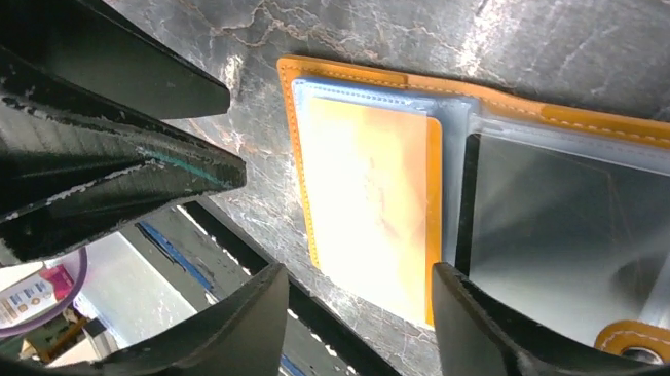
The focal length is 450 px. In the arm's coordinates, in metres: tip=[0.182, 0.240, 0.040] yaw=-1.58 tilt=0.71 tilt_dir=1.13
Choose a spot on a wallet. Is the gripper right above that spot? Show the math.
Wallet: at (611, 218)
Spot straight below the gripper: (398, 239)
Gap right in the picture: about 0.063 m
Gap up in the picture: about 0.034 m
Picture right, in the arm's axes = (cos(yaw), sin(yaw)) = (cos(-1.58), sin(-1.58)) = (-0.009, -1.000)
Picture up, in the arm's axes = (-sin(yaw), cos(yaw)) = (1.000, -0.009)
Move = gap right * picture right + gap up * picture up = 0.063 * (-0.009, -1.000) + 0.034 * (1.000, -0.009) = (0.033, -0.063) m
New position = tip + move = (0.182, 0.240) + (0.033, -0.063) = (0.215, 0.177) m
Length of the move = sqrt(0.033^2 + (-0.063)^2) = 0.071 m
Lined up (within 0.02 m)? 0.071 >= 0.02, so no
